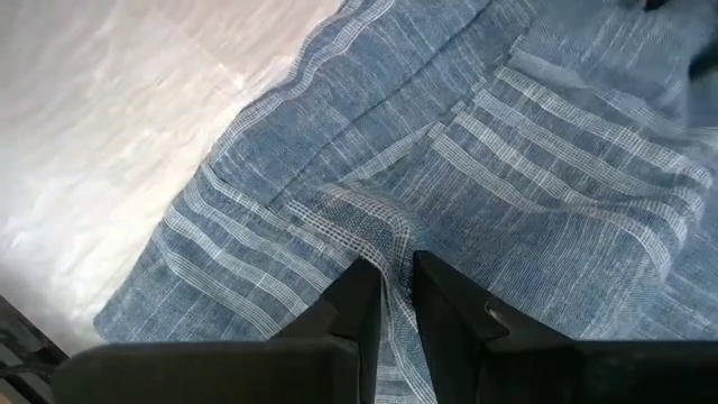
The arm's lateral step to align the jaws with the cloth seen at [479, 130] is 0.042 m to the right.
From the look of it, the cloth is 0.161 m from the camera.
